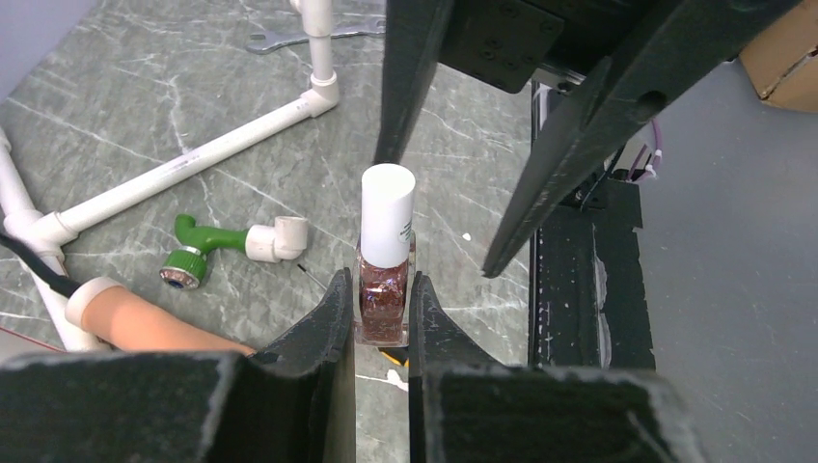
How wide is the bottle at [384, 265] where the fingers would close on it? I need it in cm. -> 1.8 centimetres
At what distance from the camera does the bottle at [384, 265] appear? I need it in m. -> 0.130 metres
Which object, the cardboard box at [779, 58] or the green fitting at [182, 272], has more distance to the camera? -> the cardboard box
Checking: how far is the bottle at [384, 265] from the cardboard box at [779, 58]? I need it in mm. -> 755 millimetres
